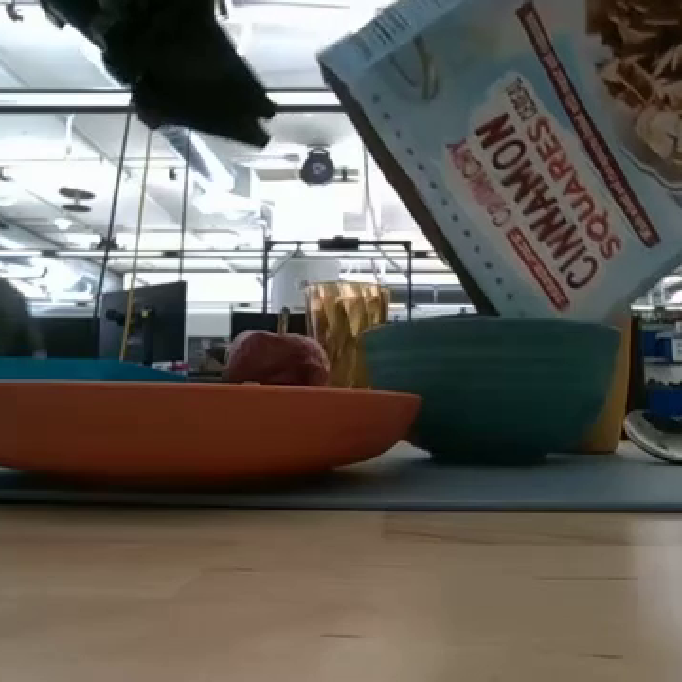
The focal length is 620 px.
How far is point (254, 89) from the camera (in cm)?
35.3
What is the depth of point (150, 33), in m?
0.314
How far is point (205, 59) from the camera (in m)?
0.341
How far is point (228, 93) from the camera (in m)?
0.347
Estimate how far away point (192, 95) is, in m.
0.403
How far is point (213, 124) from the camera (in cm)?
40.3
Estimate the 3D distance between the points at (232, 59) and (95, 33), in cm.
7.8
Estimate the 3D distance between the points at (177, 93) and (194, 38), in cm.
6.9
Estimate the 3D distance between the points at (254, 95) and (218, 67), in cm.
2.4
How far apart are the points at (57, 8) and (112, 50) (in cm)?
3.5
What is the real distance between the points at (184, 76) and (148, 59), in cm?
1.9
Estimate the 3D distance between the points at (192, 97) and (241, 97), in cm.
7.1
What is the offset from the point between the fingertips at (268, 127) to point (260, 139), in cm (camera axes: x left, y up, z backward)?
0.9, 0.0, -2.2
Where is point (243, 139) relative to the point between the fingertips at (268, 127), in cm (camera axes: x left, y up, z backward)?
2.0, -0.1, -1.9
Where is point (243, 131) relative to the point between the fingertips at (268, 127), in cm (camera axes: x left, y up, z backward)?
2.0, 0.4, -1.9
